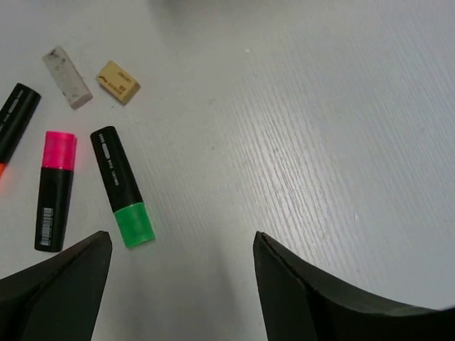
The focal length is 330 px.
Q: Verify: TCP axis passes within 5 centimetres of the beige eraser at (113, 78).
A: no
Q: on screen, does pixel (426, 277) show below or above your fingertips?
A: Pixel (426, 277) appears below the fingertips in the image.
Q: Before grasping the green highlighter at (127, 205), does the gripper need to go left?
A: yes
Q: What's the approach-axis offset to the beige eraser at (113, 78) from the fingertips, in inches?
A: Looks like 7.1 inches.
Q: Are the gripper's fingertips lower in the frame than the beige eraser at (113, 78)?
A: Yes.
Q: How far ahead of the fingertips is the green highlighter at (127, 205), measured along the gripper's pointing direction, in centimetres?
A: 8.7 centimetres.
